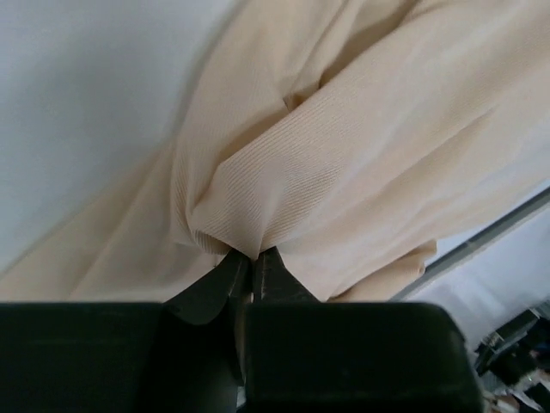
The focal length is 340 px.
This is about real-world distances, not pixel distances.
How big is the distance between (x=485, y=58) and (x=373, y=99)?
0.070 meters

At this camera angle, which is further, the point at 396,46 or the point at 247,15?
the point at 396,46

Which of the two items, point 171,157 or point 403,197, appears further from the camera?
point 403,197

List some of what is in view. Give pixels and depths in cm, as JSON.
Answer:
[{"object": "cloth", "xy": [258, 206], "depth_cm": 13.0}]

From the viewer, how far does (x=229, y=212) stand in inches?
5.03

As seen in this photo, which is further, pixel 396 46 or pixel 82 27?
pixel 396 46

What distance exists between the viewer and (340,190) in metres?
0.159

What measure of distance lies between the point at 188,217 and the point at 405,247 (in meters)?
0.174

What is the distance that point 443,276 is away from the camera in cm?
35.3

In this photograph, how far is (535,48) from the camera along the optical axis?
0.550ft

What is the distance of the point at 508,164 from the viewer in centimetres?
23.9

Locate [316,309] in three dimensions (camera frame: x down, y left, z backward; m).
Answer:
(0.010, -0.005, -0.034)

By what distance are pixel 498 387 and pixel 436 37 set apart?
1188 millimetres

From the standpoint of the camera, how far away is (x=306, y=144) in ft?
0.428

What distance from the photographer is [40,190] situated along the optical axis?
118mm

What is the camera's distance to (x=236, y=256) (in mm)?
119

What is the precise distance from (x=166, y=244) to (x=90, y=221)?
0.114 ft

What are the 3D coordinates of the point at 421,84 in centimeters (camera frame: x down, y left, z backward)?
(-5.6, -6.9, -15.0)
